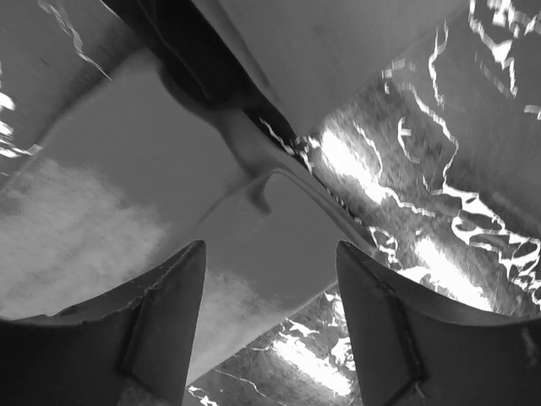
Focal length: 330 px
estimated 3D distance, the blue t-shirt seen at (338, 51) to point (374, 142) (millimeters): 89
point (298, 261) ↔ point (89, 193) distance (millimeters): 124
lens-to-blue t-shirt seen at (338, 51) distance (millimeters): 100
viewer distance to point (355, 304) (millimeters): 118
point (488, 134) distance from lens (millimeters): 180
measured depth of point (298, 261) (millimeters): 198
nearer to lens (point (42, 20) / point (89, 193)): point (42, 20)
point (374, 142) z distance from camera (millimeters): 180
